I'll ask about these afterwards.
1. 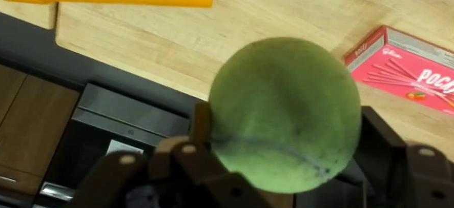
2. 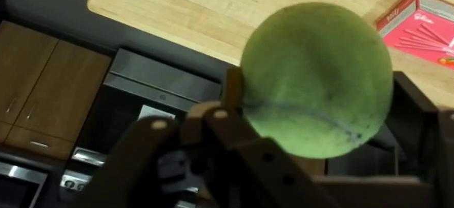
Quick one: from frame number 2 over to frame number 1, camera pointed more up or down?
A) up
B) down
A) up
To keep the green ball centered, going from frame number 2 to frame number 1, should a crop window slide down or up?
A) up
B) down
B) down
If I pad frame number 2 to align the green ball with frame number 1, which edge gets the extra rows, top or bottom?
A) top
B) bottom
A) top
